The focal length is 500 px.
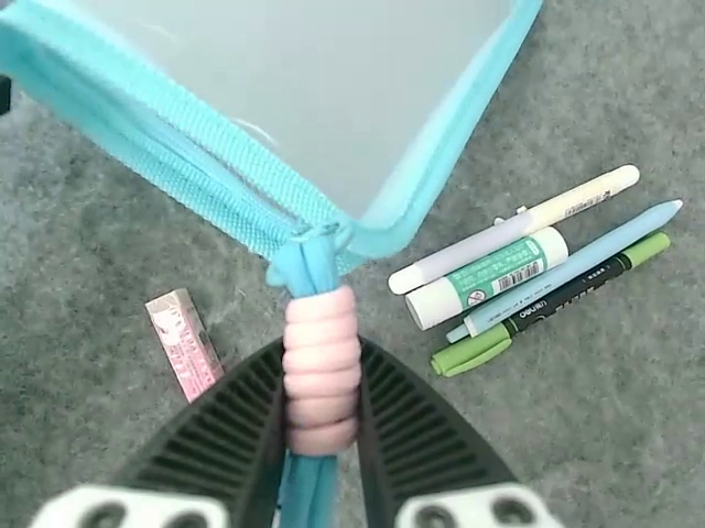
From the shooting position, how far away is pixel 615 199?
0.883 ft

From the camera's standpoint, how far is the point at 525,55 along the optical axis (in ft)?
0.872

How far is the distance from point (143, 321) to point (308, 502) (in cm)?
16.7

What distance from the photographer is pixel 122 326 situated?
0.241 m

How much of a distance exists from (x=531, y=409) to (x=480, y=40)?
19.4 centimetres

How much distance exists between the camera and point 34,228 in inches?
9.42

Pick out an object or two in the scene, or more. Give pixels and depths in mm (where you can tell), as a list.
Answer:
- pink ribbed sleeve (321, 331): 112 mm
- blue cord (306, 265)

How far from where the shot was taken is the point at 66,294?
0.240 meters

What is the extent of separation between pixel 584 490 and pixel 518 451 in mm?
41

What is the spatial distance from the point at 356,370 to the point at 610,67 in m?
0.246

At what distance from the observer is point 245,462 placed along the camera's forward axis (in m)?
0.088

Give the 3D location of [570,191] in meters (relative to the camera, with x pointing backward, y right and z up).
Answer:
(-0.260, 0.108, 0.038)

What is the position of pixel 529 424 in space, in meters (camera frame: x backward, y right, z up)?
(-0.256, 0.086, -0.082)

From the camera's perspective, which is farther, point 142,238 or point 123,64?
point 142,238

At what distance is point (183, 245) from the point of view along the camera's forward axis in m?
0.244

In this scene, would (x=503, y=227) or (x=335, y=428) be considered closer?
(x=335, y=428)

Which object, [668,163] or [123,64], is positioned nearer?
[123,64]

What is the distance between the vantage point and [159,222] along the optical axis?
0.800 feet
